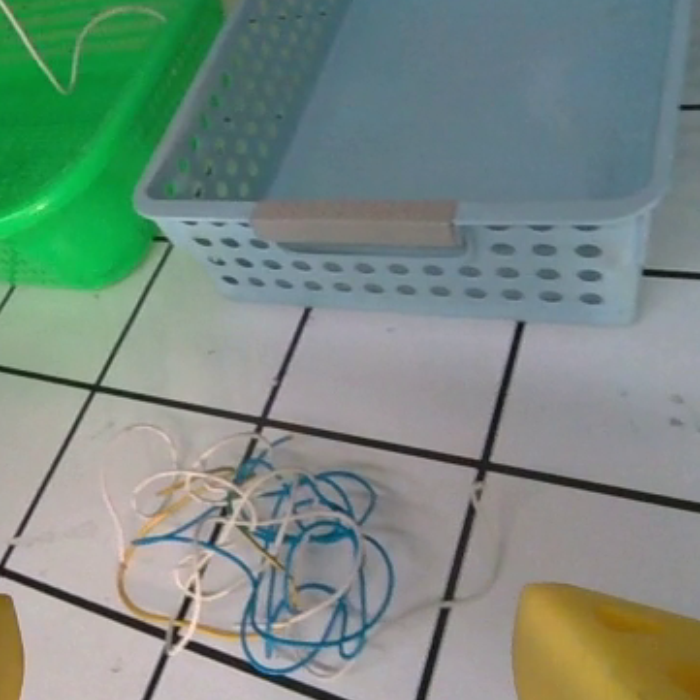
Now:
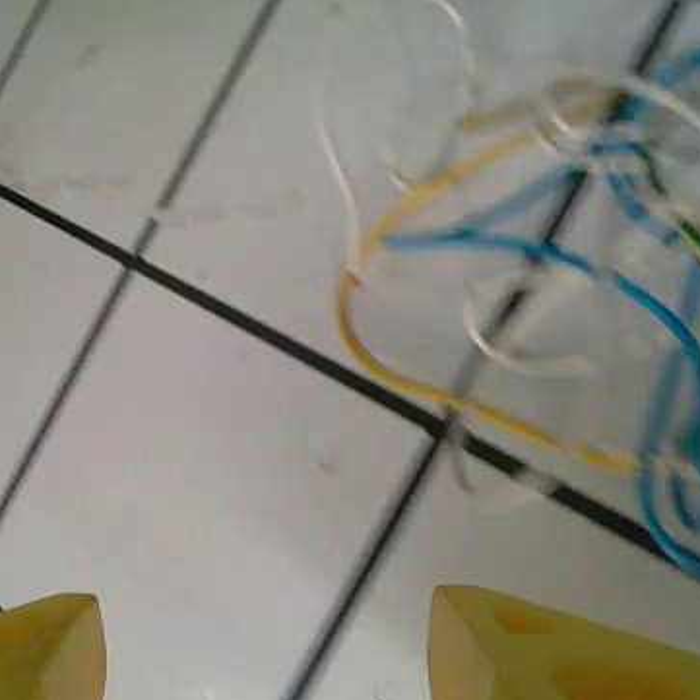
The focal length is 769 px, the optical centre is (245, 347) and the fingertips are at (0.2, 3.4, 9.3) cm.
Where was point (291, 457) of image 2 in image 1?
[97, 670]
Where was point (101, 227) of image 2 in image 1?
out of view
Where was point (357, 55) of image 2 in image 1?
[122, 450]
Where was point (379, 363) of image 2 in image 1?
[139, 609]
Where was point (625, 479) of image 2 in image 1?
[238, 641]
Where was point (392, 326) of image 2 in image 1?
[145, 589]
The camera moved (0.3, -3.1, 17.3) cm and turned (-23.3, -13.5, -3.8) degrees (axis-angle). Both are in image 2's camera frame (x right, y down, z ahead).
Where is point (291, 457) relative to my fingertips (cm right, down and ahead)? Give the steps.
In image 1: (97, 670)
Lens distortion: small
Without the rotation = (97, 670) rotated by (23.3, 13.5, 3.8) degrees = (277, 333)
Shift in y = 333 - 457 = -124 px
Pixels from centre = 333 - 347 = -14 px
Depth = (focal length * move down - pixels from centre * move ahead) / shift = (769 * (-3.1) - (-14) * 17.3) / (-124) = (-2383.9 - (-242.2)) / (-124) = -2141.7 / (-124) = 17.3 cm
Right of the camera = (x - centre x) * depth / focal length = (291 - 245) * 17.3 / 769 = 1.0 cm
Down from the camera = (y - centre y) * depth / focal length = (457 - 347) * 17.3 / 769 = 2.5 cm
Offset = (right, down, depth) - fingertips = (1.0, 2.5, 17.3) - (0.2, 3.4, 9.3) = (0.8, -0.9, 8.0) cm
Is that point where the fingertips would close? no
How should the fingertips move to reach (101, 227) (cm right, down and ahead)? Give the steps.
In image 1: out of view, so can't triangulate
Depth ~ 22.2 cm
Right of the camera = (x - centre x) * depth / focal length = (101 - 245) * 22.2 / 769 = -4.2 cm
Down from the camera = (y - centre y) * depth / focal length = (227 - 347) * 22.2 / 769 = -3.5 cm
Offset = (right, down, depth) - fingertips = (-4.2, -3.5, 22.2) - (0.2, 3.4, 9.3) = (-4.4, -6.9, 12.9) cm
Is that point where the fingertips would close? no
